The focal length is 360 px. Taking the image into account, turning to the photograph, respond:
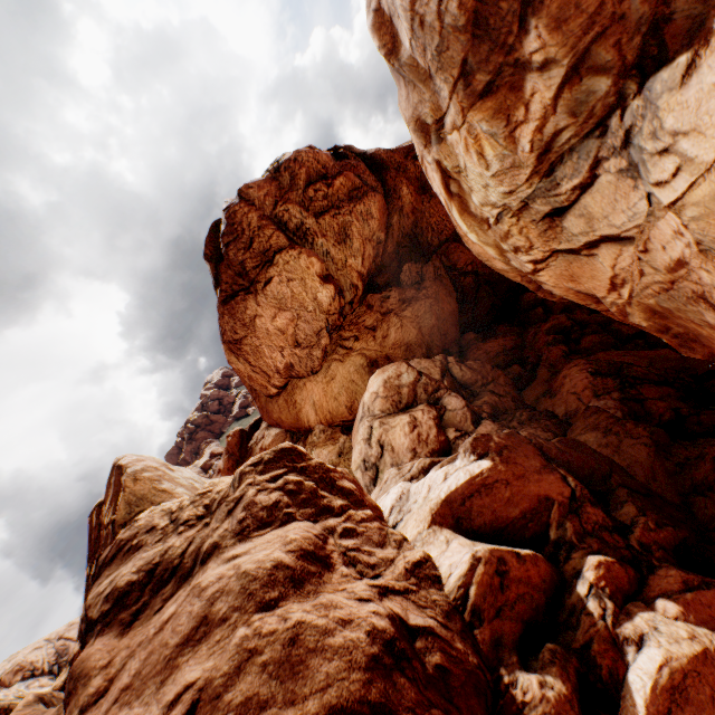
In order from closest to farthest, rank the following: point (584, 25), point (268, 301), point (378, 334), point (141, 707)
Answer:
point (584, 25), point (141, 707), point (268, 301), point (378, 334)

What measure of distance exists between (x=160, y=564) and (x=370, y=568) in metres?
8.09

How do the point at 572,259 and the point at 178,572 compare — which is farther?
the point at 178,572

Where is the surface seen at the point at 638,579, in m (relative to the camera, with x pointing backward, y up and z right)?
(-10.73, -6.65, 8.43)

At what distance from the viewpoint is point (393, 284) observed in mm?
37000

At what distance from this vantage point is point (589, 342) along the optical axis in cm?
3092

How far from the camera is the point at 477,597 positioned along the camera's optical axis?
10.4 metres

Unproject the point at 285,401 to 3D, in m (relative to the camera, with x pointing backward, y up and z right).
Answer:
(-34.75, -4.29, -7.00)

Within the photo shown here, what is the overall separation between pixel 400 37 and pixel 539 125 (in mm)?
6593

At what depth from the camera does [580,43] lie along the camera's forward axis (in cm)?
778

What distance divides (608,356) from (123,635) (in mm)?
34297

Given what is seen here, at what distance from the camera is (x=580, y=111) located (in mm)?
8773

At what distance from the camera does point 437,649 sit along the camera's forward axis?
29.9 feet

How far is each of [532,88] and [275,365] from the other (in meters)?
26.6

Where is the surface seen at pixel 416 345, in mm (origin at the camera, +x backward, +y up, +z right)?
(-35281, 1158, 5788)

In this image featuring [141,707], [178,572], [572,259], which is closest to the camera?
[141,707]

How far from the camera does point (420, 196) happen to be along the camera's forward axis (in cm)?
3094

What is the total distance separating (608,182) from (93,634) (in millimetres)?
20922

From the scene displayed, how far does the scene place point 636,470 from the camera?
18.1 meters

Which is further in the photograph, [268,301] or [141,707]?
[268,301]

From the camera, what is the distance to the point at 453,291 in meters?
37.4

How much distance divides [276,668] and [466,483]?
826 centimetres
